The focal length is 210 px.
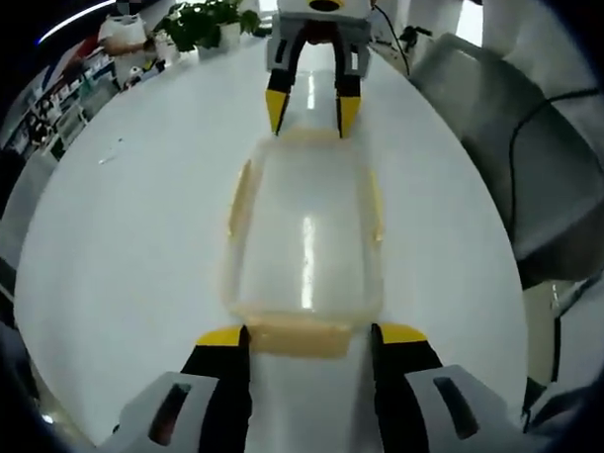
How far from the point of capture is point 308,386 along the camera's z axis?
0.106m

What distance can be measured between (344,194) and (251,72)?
37.7cm

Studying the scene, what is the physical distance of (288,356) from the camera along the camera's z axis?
11.7cm

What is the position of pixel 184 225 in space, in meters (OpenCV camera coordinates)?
(-0.106, -0.002, 0.168)

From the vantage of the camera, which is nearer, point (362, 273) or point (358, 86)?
point (362, 273)

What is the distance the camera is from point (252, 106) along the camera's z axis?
263 millimetres

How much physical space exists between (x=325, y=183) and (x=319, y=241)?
5.7 cm

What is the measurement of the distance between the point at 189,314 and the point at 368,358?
0.130 meters

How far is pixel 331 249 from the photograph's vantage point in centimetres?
15.3

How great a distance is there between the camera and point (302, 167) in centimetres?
19.4

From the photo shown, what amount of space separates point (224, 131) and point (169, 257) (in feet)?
0.554

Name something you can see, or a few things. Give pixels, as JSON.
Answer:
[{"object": "clear food container", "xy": [303, 238]}]

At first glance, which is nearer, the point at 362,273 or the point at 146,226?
the point at 362,273

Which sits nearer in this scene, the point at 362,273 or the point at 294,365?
the point at 294,365

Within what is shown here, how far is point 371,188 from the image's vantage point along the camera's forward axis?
181 millimetres

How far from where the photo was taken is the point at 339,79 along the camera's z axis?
6.58 inches

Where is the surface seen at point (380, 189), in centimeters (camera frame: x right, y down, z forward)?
(7.1, -3.4, 18.0)

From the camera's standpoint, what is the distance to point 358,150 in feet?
0.678
